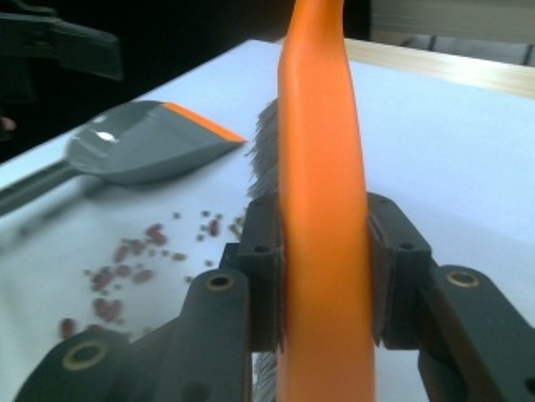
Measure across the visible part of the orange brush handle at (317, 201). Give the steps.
Actual span: about 2.1 cm
Endpoints: (280, 201), (365, 201)
Span in the image = 365 - 280 = 85 px
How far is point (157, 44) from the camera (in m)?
0.89
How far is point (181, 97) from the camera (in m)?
0.50
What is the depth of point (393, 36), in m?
1.59
